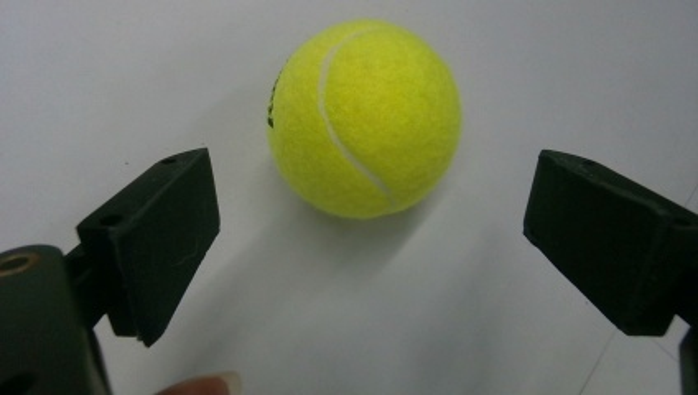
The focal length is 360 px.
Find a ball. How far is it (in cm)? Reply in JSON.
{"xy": [364, 119], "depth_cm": 9.9}
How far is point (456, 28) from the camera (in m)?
0.197
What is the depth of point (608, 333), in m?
0.149
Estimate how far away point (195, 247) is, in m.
0.083
